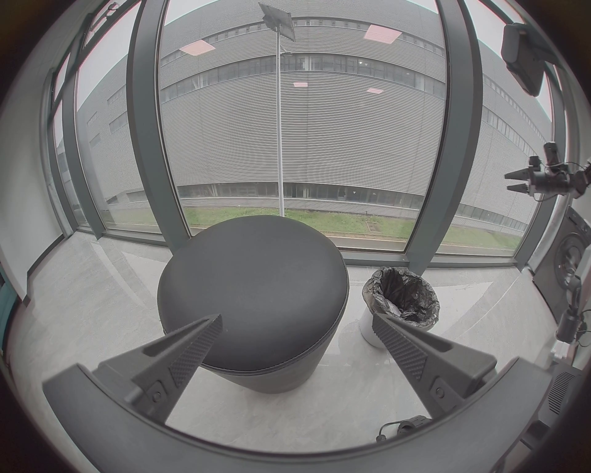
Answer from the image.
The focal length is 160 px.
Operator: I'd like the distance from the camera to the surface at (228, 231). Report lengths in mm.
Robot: 301
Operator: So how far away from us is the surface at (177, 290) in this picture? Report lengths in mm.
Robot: 183
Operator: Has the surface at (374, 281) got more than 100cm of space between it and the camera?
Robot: no
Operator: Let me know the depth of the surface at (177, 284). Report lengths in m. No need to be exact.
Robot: 0.19
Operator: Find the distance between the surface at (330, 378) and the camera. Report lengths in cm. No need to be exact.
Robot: 41
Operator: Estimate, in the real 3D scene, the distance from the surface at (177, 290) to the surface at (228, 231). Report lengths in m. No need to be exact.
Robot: 0.15
